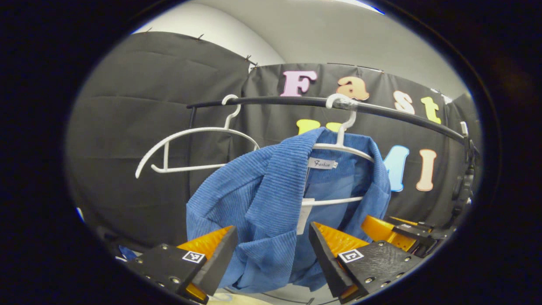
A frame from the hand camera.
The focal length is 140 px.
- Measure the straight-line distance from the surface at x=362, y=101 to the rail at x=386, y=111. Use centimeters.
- ~88.7 centimeters
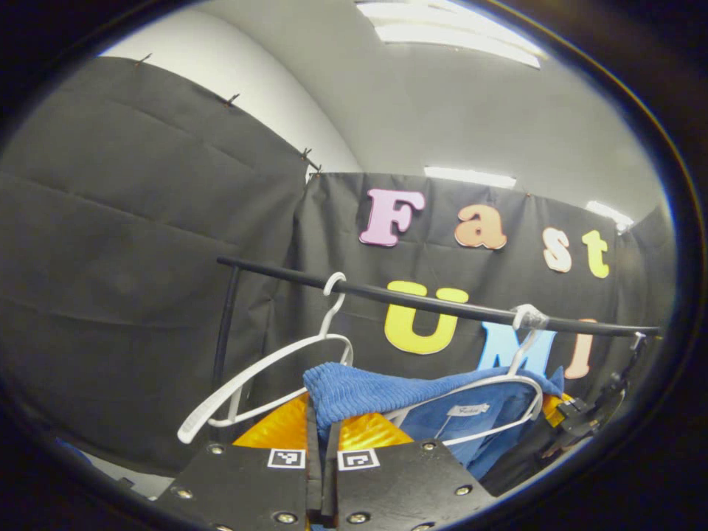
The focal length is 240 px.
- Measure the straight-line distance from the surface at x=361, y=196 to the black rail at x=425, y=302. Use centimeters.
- ~104.9 centimeters
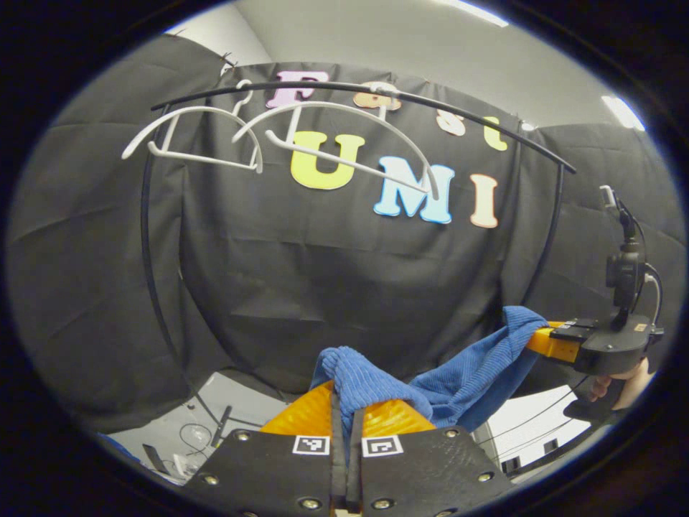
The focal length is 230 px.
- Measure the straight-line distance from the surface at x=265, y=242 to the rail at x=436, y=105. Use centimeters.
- ~94.2 centimeters
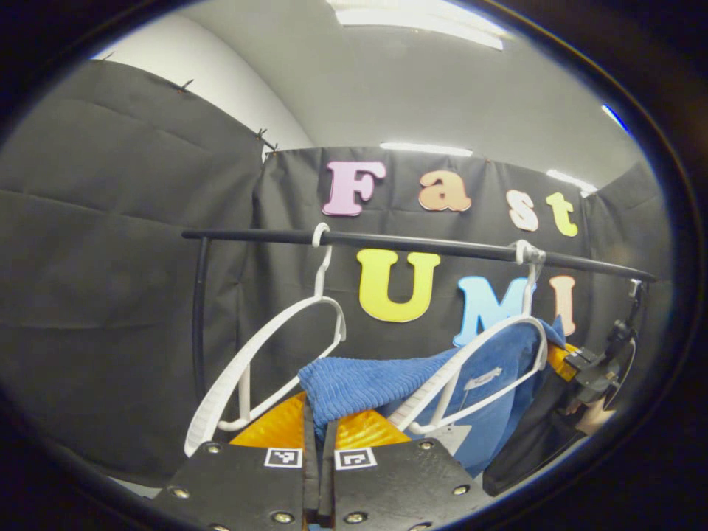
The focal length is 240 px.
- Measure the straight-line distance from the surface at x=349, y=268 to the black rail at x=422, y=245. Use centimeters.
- ~75.2 centimeters
